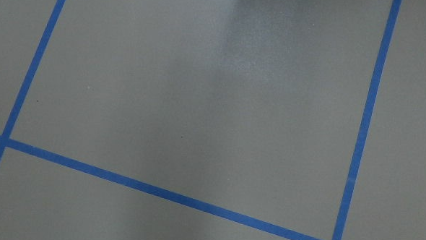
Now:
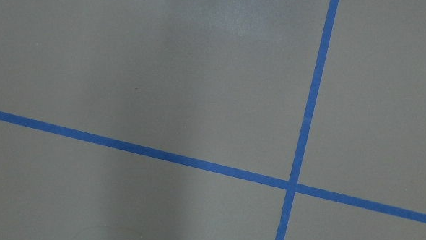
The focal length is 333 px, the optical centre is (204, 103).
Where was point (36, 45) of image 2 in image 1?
[87, 88]
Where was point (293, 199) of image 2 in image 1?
out of view
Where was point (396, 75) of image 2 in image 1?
out of view
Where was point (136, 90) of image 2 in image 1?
[180, 138]
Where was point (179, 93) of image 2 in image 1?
[223, 144]
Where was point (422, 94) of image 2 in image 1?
out of view
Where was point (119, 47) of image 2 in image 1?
[167, 95]
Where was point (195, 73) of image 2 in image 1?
[240, 125]
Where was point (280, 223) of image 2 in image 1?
out of view
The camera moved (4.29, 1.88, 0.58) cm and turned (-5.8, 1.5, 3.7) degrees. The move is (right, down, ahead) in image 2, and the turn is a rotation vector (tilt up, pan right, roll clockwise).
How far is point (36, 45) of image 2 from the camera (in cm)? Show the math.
Match in image 1: (87, 88)
Lens distortion: small
Without the rotation = (87, 88) rotated by (5.8, -1.5, -3.7) degrees = (74, 62)
Disparity in x = 74 − 36 = 38 px
Pixels from centre = 74 − 204 = -130 px
Depth = (focal length × move right − pixels from centre × move ahead) ÷ disparity = (333 × 4.29 − (-130) × 0.58) ÷ 38 = (1428.57 − (-75.4)) ÷ 38 = 1503.97 ÷ 38 = 39.6 cm
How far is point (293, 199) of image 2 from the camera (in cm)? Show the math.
Match in image 1: out of view, so can't triangulate
Depth ≈ 38.3 cm
